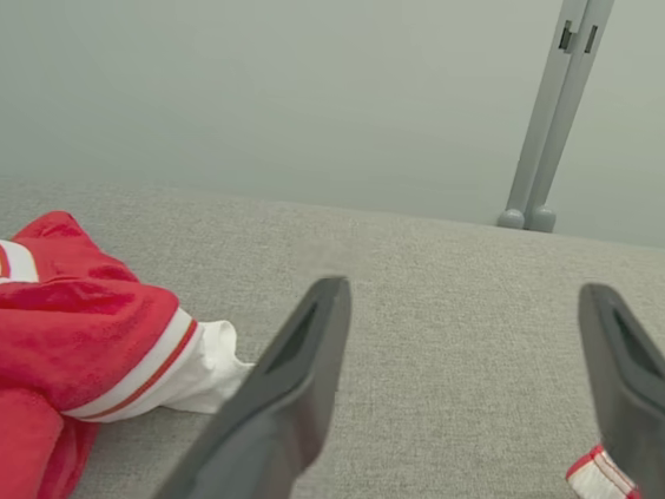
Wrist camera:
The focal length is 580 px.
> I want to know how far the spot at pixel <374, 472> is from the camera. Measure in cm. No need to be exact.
24
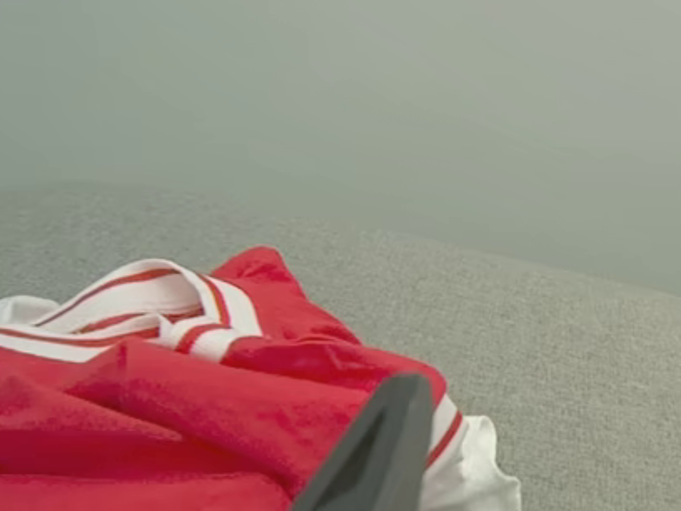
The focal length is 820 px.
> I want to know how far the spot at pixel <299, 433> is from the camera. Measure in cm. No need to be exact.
20
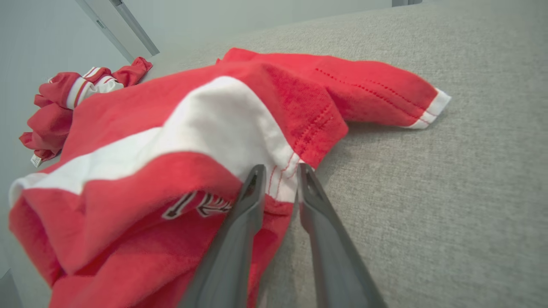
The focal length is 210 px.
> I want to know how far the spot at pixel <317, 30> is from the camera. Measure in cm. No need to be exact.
25
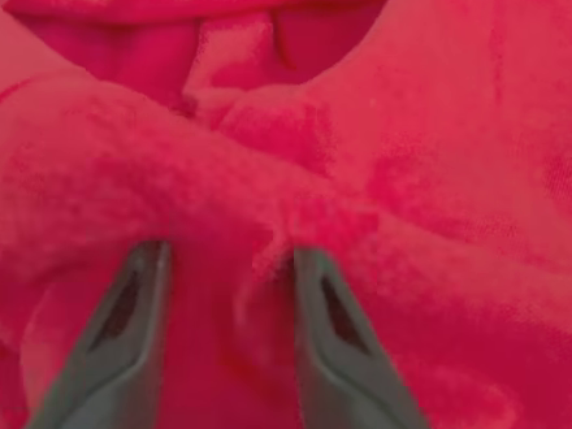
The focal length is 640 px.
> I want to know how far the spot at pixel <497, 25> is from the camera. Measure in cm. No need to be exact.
17
